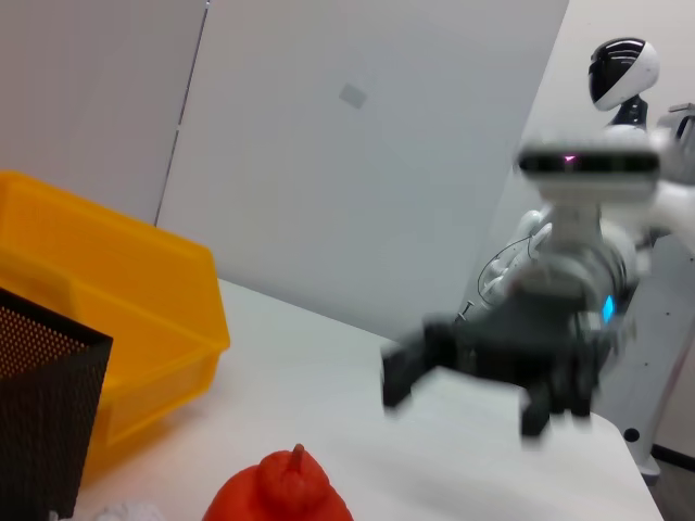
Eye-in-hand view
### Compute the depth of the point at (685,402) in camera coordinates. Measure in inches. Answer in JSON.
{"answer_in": 98.3}

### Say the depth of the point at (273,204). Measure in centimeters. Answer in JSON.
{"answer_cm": 82.2}

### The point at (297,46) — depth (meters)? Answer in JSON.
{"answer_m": 0.780}

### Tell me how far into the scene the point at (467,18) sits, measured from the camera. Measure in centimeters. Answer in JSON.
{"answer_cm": 74.9}

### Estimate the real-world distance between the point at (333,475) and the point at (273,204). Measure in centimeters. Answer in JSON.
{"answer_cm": 43.0}

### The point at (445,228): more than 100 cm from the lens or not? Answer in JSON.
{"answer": false}

